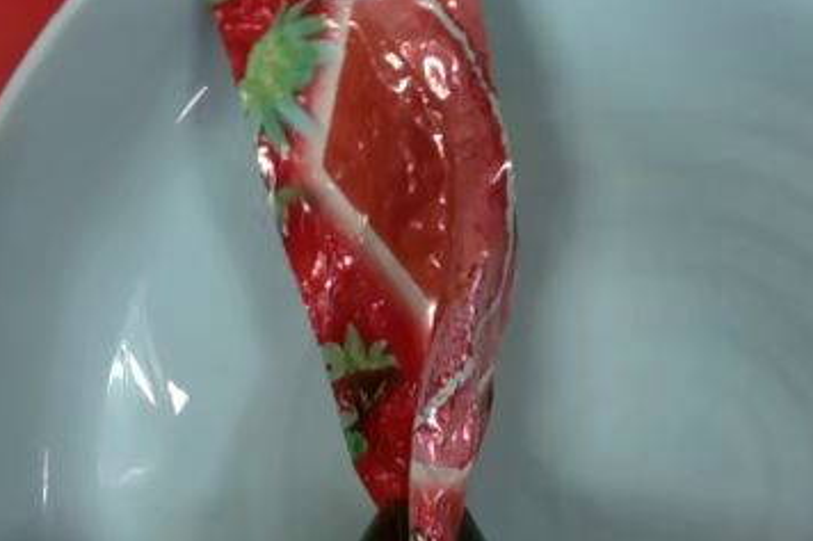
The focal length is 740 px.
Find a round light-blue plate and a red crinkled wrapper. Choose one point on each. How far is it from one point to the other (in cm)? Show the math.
Round light-blue plate: at (773, 325), depth ≈ 10.4 cm
Red crinkled wrapper: at (384, 211), depth ≈ 8.5 cm
Gap in the image plane ≈ 5.5 cm
Depth gap = 10.4 - 8.5 = 1.9 cm
Straight-line distance = √(gap in the image plane² + depth gap²) = √(5.5² + 1.9²) = 5.8 cm
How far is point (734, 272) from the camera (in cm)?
10.3
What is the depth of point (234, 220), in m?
0.097
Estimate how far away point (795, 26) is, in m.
0.101
